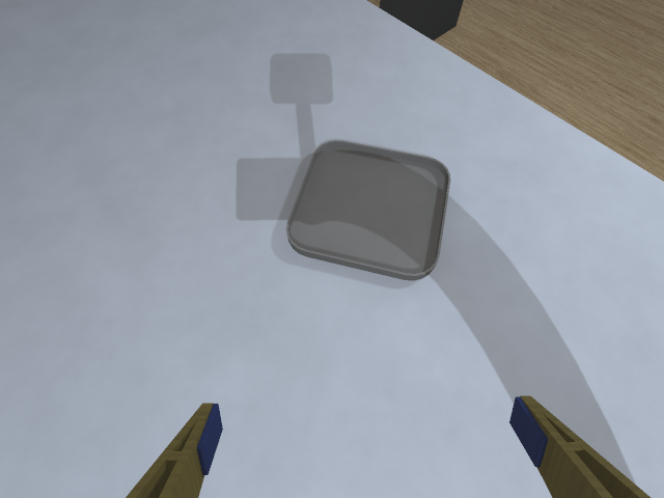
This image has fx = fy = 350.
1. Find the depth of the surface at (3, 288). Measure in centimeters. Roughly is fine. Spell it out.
Thirty-eight centimetres.
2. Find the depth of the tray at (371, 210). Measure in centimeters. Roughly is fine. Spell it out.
Forty-one centimetres.
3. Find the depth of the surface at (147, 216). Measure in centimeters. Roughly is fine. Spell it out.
Forty-two centimetres.
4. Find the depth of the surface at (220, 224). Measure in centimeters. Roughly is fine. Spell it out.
Forty-one centimetres.
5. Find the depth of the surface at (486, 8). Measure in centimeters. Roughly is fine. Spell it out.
One hundred seventy-one centimetres.
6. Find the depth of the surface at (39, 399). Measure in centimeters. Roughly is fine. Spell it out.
Thirty-three centimetres.
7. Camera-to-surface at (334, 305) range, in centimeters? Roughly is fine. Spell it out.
Thirty-six centimetres.
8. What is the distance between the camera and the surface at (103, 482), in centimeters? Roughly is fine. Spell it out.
Thirty centimetres.
